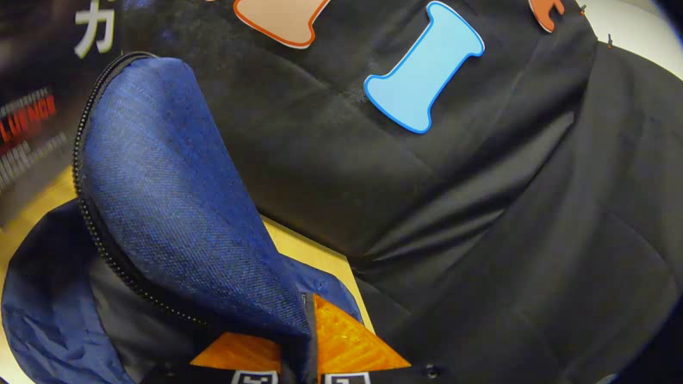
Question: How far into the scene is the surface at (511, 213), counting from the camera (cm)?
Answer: approx. 70.7 centimeters

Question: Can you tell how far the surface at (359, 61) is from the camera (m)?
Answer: approx. 0.434 meters

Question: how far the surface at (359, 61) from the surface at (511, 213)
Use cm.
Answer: approx. 63.8 centimeters

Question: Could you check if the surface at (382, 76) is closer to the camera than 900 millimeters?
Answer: yes

